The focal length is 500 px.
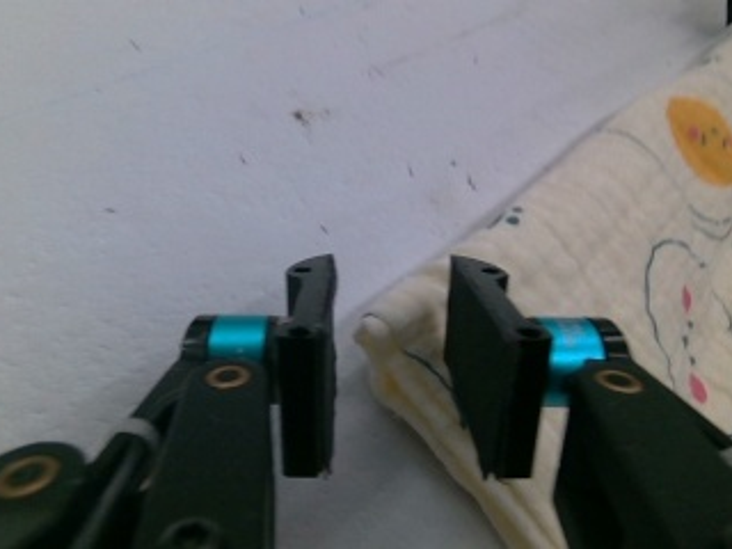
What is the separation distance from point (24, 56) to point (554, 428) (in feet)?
0.56

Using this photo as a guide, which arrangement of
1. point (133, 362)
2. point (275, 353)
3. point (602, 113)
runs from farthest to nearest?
1. point (602, 113)
2. point (133, 362)
3. point (275, 353)

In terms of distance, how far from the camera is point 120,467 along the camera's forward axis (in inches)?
2.24

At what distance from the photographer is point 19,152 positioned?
0.407 ft

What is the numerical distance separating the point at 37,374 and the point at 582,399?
0.10m

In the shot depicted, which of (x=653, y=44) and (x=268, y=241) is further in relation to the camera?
(x=653, y=44)

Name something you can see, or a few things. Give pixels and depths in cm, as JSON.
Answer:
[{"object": "cloth", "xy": [659, 229], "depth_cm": 16.0}]

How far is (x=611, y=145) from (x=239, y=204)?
12.7 cm

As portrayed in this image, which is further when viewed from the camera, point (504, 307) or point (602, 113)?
point (602, 113)

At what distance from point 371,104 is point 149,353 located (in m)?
0.11

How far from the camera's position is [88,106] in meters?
0.14

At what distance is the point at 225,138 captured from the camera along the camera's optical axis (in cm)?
14.5

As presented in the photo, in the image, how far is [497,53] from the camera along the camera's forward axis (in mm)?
207

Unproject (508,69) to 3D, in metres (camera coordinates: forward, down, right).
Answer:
(0.204, -0.083, 0.058)

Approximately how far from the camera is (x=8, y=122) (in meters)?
0.13

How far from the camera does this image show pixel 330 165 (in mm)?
150

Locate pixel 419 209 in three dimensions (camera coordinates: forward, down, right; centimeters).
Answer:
(15.1, -2.0, 1.6)

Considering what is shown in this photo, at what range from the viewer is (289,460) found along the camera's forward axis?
0.242 ft
